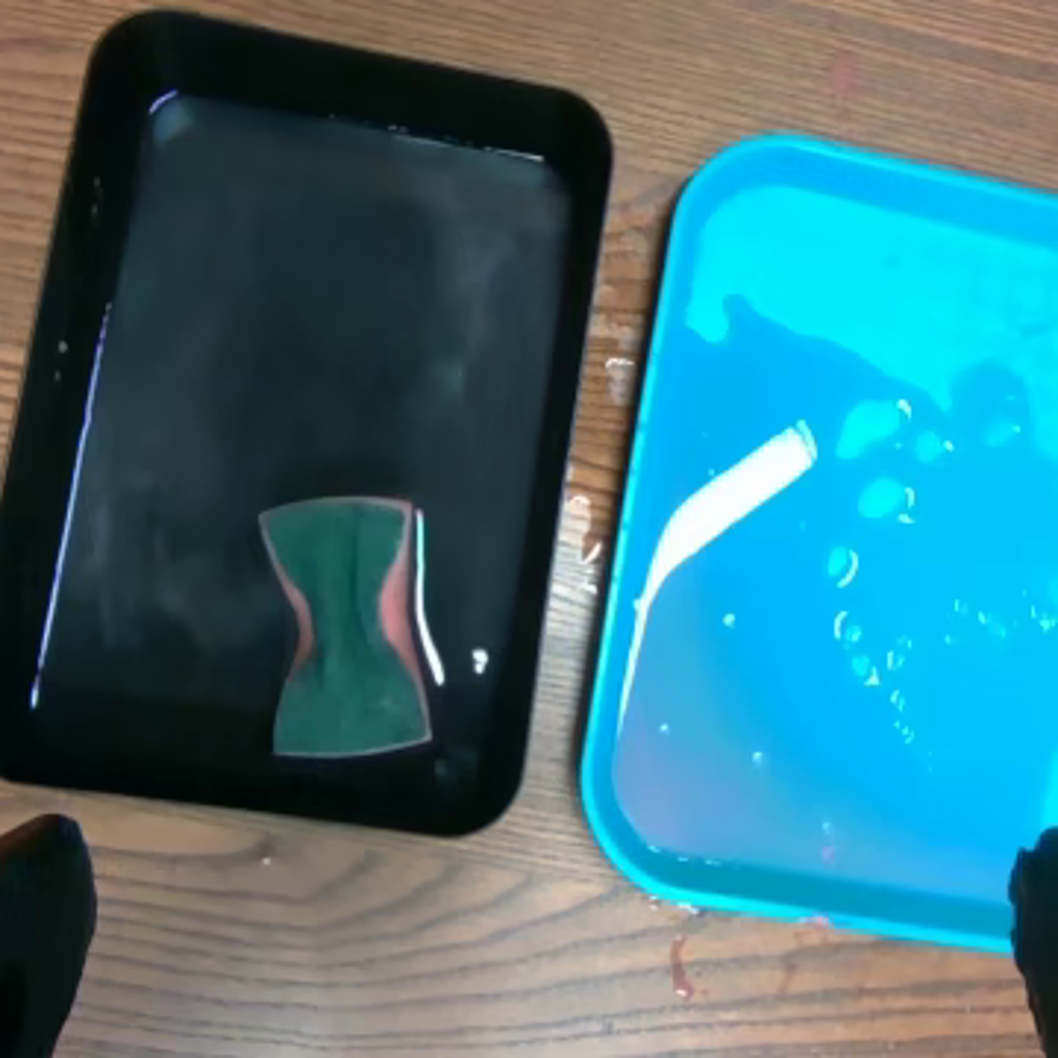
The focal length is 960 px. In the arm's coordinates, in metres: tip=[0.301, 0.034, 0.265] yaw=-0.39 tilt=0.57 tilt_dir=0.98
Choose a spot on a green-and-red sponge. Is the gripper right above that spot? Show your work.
Green-and-red sponge: at (348, 624)
Going straight down, the gripper lands at: (462, 692)
Offset right in the picture ≈ -0.042 m
Offset up in the picture ≈ 0.025 m
Picture right, in the arm's axes = (cos(yaw), sin(yaw)) = (cos(-0.39), sin(-0.39)) = (0.925, -0.380)
Picture up, in the arm's axes = (-sin(yaw), cos(yaw)) = (0.380, 0.925)
Move = offset right * picture right + offset up * picture up = -0.042 * (0.925, -0.380) + 0.025 * (0.380, 0.925) = (-0.029, 0.039) m
Goal = tip + move = (0.301, 0.034) + (-0.029, 0.039) = (0.272, 0.073) m
Length of the move = sqrt((-0.029)^2 + 0.039^2) = 0.049 m
Lined up (within 0.02 m)? 0.049 >= 0.02, so no
